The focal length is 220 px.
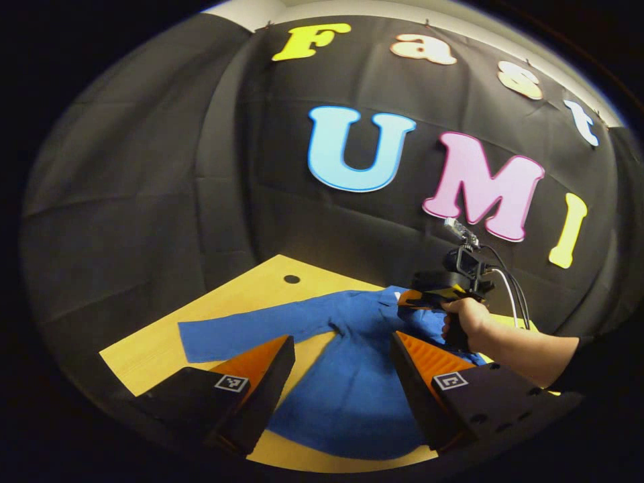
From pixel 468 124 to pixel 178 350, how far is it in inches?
38.84

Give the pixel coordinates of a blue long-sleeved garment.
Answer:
[346,396]

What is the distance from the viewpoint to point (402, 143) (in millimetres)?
560

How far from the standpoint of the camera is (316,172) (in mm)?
682

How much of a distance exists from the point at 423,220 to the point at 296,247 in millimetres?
476

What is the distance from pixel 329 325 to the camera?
43.5cm

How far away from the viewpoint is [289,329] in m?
0.403

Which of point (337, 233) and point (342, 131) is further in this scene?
point (337, 233)

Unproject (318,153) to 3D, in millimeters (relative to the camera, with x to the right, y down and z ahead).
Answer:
(-14, -329, 658)

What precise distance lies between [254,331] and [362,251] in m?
0.481

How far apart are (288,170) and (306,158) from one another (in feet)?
0.262

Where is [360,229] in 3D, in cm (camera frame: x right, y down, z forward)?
(12.9, -4.5, 70.8)

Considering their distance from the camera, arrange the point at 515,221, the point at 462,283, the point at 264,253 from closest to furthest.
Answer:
the point at 462,283
the point at 515,221
the point at 264,253

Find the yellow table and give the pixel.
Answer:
(145, 355)

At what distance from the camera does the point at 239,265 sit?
36.56 inches

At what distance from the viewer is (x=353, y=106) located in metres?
0.571

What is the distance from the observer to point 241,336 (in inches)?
13.96

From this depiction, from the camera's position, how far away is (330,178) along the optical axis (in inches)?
26.38

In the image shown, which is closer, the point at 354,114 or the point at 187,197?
the point at 354,114
